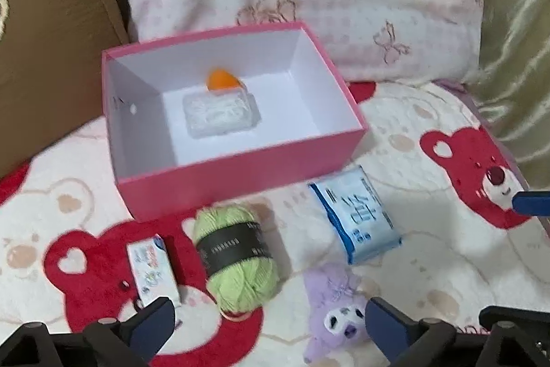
Input: Would a robot that believes the green yarn ball is further right than the blue-white packet at 356,219 in this view be mistaken?
Output: yes
Input: Sweeping your gaze from the left side of the picture, which of the purple plush or the green yarn ball would you notice earlier?
Output: the green yarn ball
Input: Would pulling the small white carton at 154,271 to the left bring it closer to the centre of the photo?
Output: no
